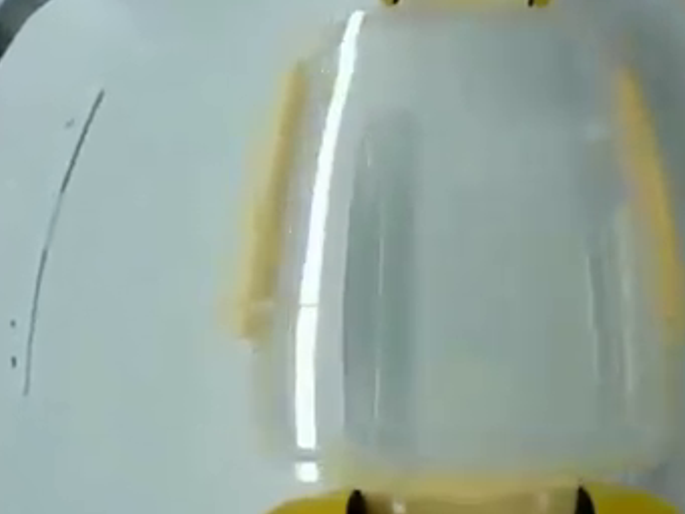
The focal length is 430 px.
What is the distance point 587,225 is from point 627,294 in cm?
4.2

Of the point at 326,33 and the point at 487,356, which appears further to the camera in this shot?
the point at 326,33

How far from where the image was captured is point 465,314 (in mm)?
196

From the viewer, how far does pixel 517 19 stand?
0.839 ft

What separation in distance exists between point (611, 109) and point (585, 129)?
2.7 centimetres

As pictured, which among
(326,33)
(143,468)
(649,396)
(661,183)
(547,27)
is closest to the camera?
(649,396)

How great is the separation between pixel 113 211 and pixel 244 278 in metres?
0.149

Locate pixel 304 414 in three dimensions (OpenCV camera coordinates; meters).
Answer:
(-0.022, 0.077, 0.202)

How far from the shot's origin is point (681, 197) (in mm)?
181

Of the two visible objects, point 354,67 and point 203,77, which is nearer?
point 354,67

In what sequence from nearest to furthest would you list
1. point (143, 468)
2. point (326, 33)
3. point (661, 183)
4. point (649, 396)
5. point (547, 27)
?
point (649, 396)
point (661, 183)
point (143, 468)
point (547, 27)
point (326, 33)

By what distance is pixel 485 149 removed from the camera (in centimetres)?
22.4

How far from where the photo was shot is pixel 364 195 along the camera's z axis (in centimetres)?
23.1

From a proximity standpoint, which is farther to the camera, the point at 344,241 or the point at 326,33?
the point at 326,33

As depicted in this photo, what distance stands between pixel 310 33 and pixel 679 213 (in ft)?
0.946

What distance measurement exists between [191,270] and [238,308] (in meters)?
0.045

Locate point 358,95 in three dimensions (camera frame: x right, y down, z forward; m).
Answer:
(0.006, -0.104, 0.262)

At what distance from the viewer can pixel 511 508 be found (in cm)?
8.8

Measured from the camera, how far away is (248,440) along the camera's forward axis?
207 millimetres

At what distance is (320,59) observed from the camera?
28.5cm

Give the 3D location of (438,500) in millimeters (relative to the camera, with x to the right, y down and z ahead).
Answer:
(22, 63, 95)

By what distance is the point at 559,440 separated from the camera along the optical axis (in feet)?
0.532

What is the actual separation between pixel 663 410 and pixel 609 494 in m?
0.118
